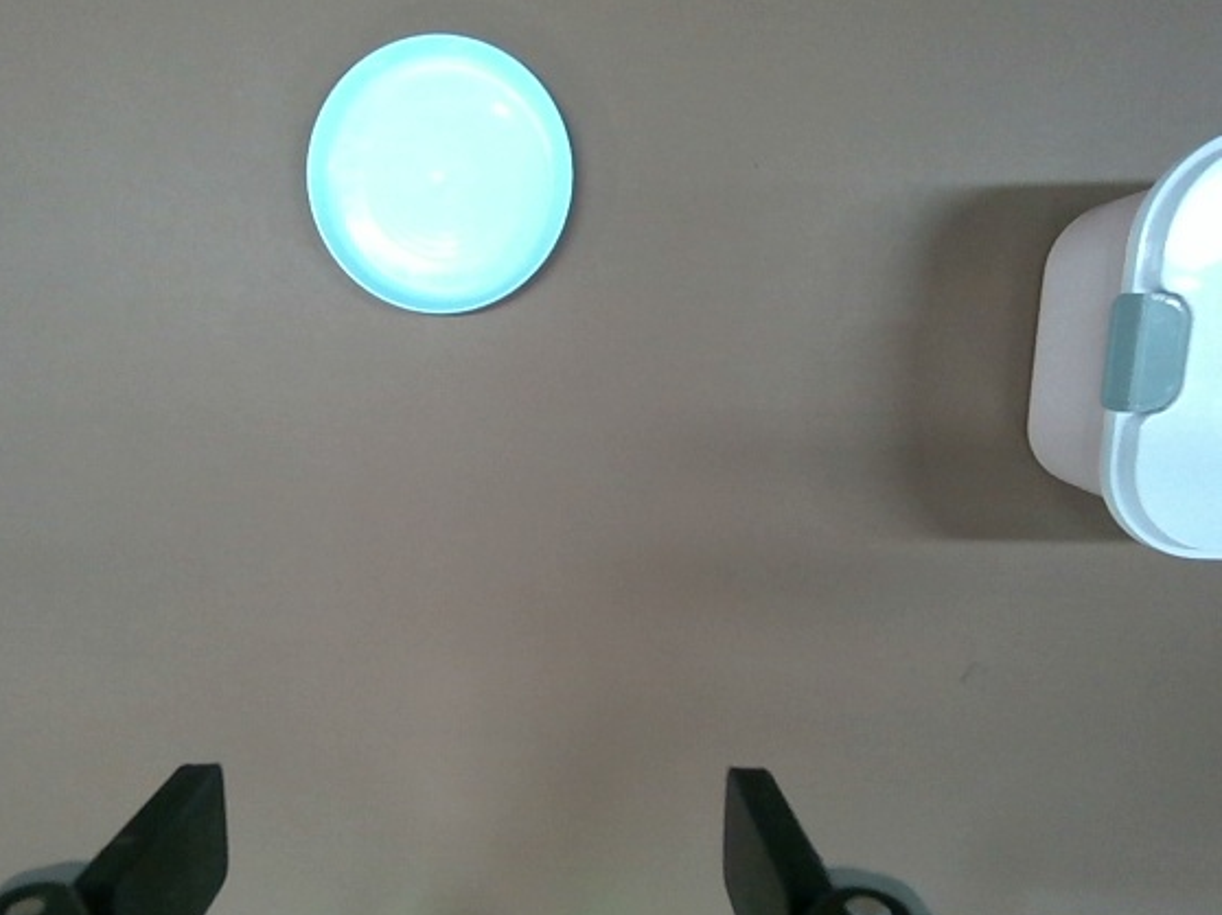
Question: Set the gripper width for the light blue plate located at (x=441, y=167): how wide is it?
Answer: About 18.5 cm across.

